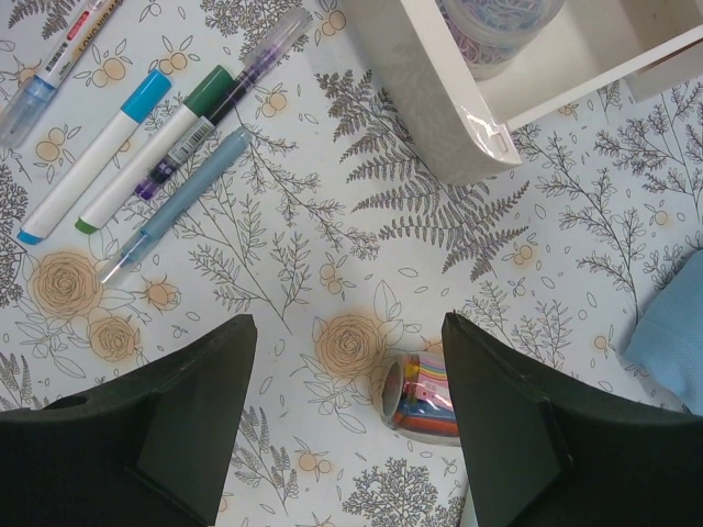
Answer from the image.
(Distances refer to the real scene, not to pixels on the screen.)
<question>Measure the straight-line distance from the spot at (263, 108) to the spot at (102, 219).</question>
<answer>Approximately 11.2 cm.</answer>
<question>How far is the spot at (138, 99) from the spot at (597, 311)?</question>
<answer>I'd say 30.5 cm.</answer>
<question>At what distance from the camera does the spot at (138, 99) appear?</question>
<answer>That's 23.9 cm.</answer>
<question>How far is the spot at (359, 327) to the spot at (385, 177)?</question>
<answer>I'd say 9.3 cm.</answer>
